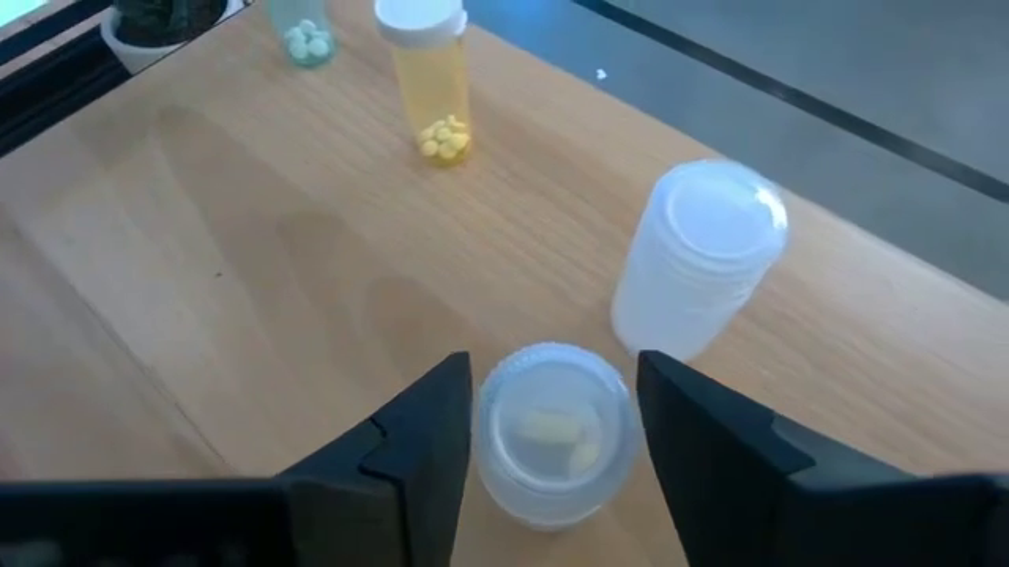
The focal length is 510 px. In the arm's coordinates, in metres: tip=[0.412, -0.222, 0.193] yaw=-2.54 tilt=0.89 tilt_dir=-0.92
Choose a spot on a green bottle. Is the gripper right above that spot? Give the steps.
Green bottle: pixel (298, 32)
Going straight down, the gripper lands at: (565, 371)
Gap right in the picture ≈ -0.109 m
Gap up in the picture ≈ 0.168 m
Picture right, in the arm's axes = (cos(yaw), sin(yaw)) = (cos(-2.54), sin(-2.54)) = (-0.824, -0.566)
Picture up, in the arm's axes = (-sin(yaw), cos(yaw)) = (0.566, -0.824)
Move = gap right · picture right + gap up · picture up = -0.109 · (-0.824, -0.566) + 0.168 · (0.566, -0.824) = (0.185, -0.077) m
New position = tip + move = (0.412, -0.222) + (0.185, -0.077) = (0.597, -0.299) m
Length of the move = √(0.185² + (-0.077)²) = 0.200 m
Lined up (within 0.02 m)? 0.200 ≥ 0.02, so no
